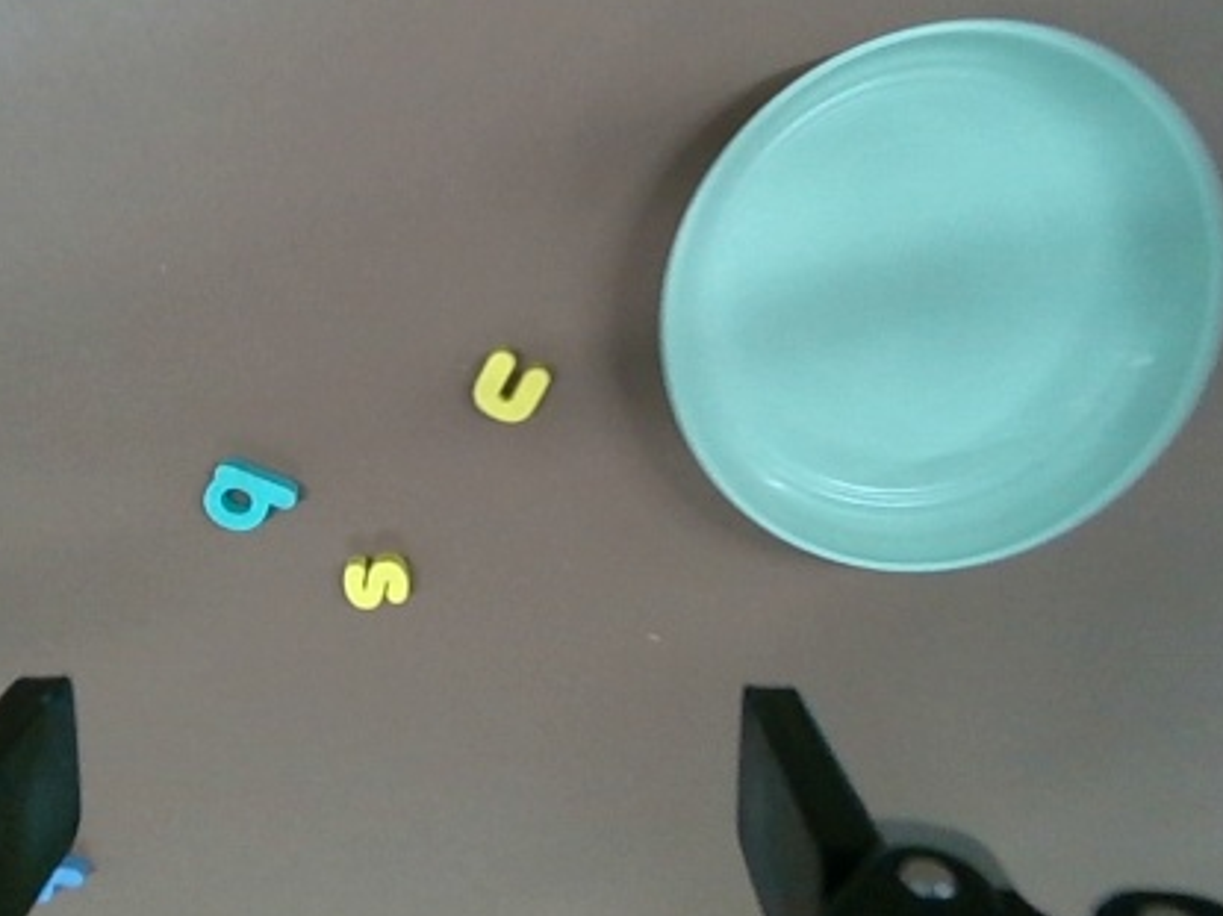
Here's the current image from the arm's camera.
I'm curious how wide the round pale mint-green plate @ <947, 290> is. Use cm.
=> 19.9 centimeters.
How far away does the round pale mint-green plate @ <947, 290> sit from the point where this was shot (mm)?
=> 415 millimeters.
